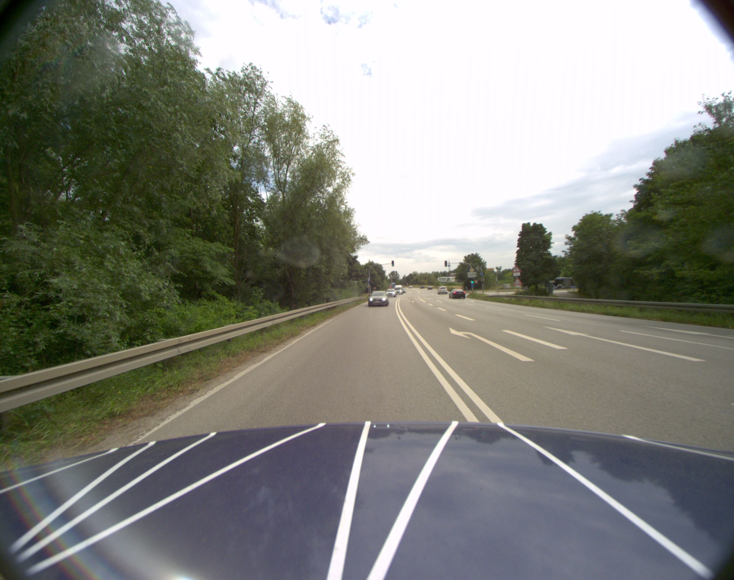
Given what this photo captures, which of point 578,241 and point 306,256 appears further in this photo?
point 578,241

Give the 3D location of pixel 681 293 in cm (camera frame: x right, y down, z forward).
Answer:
(2285, 3, 1880)

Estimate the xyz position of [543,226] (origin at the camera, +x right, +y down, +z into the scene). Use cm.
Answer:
(2551, -971, 3750)

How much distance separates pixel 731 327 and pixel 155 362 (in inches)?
660

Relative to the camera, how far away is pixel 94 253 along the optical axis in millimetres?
6026

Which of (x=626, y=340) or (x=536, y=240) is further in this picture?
(x=536, y=240)

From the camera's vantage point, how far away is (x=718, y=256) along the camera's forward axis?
416 inches

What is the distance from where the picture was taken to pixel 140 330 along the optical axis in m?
6.99

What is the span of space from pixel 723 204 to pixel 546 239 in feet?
94.9

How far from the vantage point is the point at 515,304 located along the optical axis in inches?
946

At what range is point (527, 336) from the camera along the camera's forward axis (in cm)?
872

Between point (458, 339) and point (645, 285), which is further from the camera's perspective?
point (645, 285)

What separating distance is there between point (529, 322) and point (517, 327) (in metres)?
1.93

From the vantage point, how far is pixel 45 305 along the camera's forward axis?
4.72 meters

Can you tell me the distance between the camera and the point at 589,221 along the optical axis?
30068 mm

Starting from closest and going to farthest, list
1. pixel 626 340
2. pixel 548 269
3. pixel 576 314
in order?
pixel 626 340
pixel 576 314
pixel 548 269

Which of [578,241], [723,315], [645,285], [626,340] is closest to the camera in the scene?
[626,340]

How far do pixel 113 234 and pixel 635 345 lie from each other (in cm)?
1450

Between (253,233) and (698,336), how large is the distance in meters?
23.2

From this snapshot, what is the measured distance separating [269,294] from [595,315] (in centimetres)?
2177

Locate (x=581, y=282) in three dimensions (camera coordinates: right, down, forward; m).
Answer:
(33.83, -1.69, 40.97)

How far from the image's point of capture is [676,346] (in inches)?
273

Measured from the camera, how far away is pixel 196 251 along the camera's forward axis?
10306 mm
